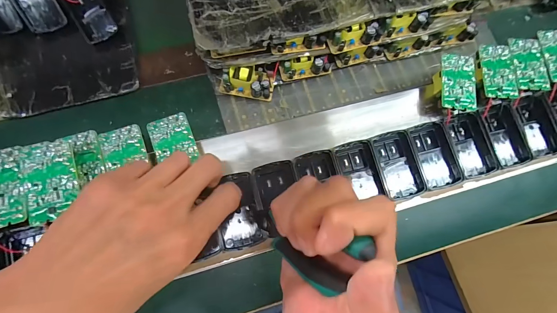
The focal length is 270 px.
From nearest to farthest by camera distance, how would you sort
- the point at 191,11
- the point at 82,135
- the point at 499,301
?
the point at 82,135 → the point at 191,11 → the point at 499,301

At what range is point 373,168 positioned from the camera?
27.8cm

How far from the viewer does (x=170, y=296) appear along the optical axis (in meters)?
0.303

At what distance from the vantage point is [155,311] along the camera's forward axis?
29.7cm

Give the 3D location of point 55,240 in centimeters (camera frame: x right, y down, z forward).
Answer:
(-12.3, 4.7, 14.8)

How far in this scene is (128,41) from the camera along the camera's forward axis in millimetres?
346

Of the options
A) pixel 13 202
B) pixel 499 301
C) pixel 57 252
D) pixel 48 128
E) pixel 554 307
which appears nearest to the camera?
pixel 57 252

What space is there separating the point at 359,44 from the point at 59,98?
0.362m

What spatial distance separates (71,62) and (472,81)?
46.9 cm

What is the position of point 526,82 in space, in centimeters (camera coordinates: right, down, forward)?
(27.1, -8.1, 29.3)

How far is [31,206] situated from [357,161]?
28.9 cm

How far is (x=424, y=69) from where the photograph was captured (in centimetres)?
36.0

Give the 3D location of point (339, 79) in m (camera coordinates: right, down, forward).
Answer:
(0.079, -0.101, 0.352)

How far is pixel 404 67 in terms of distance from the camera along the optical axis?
0.363 metres

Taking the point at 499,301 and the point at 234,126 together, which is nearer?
the point at 234,126

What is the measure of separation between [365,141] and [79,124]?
330mm

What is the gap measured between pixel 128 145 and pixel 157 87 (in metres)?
0.121

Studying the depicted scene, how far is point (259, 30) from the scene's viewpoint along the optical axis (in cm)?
28.5

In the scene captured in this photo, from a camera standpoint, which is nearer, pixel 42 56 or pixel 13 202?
pixel 13 202

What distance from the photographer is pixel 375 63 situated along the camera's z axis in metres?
0.357

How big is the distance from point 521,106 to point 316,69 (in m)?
0.241

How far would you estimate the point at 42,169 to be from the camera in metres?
0.216
